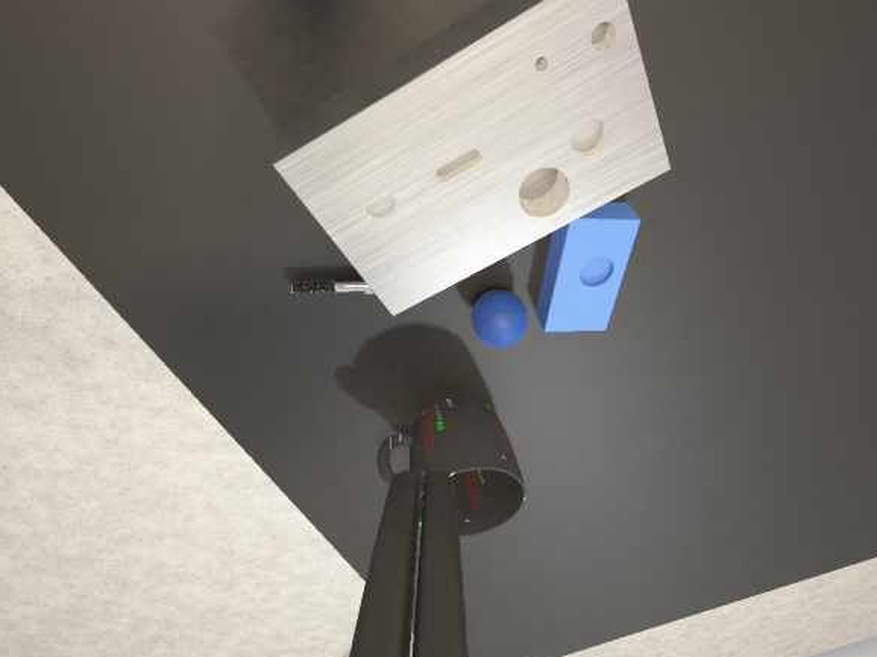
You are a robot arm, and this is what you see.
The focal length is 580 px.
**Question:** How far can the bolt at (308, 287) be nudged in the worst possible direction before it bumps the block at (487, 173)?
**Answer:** approx. 0.006 m

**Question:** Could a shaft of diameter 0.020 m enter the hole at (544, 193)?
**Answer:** yes

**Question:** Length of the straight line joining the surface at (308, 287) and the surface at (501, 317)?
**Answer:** approx. 0.126 m

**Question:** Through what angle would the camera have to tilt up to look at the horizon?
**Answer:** approx. 52 deg

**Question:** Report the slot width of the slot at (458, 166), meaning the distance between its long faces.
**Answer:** approx. 0.008 m

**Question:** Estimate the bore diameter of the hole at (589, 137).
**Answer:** approx. 0.020 m

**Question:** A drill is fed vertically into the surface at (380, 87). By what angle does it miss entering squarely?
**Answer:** approx. 90 deg

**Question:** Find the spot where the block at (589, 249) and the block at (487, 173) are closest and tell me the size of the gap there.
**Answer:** approx. 0.012 m

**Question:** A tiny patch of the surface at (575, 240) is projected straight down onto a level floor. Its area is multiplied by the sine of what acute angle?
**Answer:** approx. 89 deg

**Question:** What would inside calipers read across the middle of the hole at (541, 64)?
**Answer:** approx. 0.006 m

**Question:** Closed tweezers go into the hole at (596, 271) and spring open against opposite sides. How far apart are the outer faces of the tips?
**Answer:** approx. 0.024 m

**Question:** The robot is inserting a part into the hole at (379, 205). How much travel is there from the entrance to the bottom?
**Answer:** approx. 0.003 m

